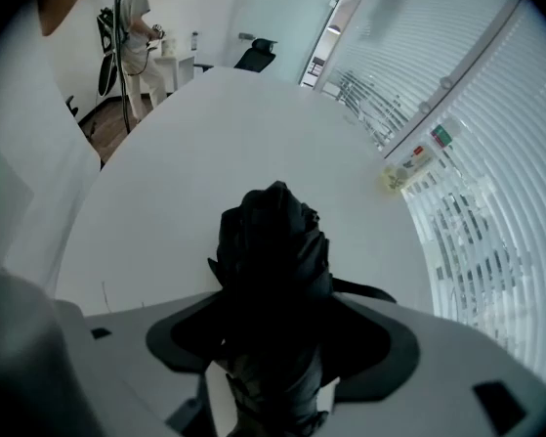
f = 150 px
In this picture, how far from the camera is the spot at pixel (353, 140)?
35.6 centimeters.
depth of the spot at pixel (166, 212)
14.9 centimeters.
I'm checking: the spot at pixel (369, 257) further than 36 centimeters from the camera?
No.
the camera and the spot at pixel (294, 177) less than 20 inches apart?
Yes.
